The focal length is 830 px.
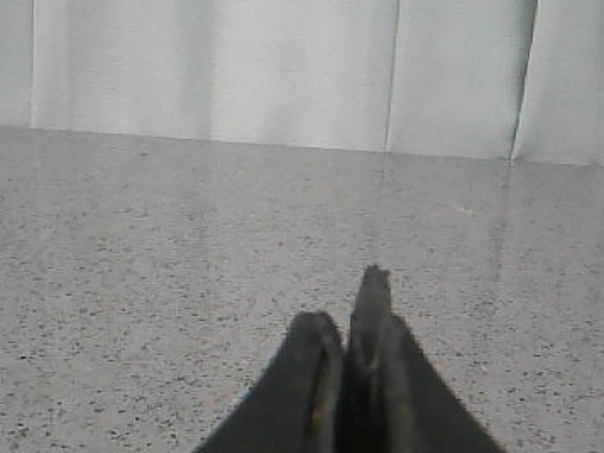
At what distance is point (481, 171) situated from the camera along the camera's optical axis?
2.368ft

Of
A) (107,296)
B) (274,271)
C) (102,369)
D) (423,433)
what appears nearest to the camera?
(423,433)

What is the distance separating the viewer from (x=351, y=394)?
0.382ft

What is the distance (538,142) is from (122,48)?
386 millimetres

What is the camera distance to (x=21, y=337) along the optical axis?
0.383 meters

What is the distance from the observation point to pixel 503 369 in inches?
14.73

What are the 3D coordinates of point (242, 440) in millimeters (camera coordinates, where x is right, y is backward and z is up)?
(-6, -85, -21)

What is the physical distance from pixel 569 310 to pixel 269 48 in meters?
0.396

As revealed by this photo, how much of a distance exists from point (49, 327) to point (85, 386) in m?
0.060

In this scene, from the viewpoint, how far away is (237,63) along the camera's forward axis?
0.741 meters

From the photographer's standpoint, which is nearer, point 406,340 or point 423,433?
point 423,433

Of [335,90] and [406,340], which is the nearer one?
[406,340]

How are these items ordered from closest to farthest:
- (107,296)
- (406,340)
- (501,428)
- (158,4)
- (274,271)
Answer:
(406,340) < (501,428) < (107,296) < (274,271) < (158,4)

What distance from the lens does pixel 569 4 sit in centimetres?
70.4

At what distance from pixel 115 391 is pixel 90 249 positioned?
16.3 centimetres

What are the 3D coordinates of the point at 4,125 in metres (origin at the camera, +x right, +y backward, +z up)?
(-0.266, -0.765, 0.091)

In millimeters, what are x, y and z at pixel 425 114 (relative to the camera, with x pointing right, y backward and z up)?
(113, -750, 103)

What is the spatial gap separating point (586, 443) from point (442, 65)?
473mm

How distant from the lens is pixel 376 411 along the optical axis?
0.336 ft

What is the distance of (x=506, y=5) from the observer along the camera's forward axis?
0.711 metres

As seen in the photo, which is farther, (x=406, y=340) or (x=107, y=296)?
(x=107, y=296)

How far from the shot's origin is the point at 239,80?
0.747 meters

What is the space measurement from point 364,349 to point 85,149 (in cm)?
62.5
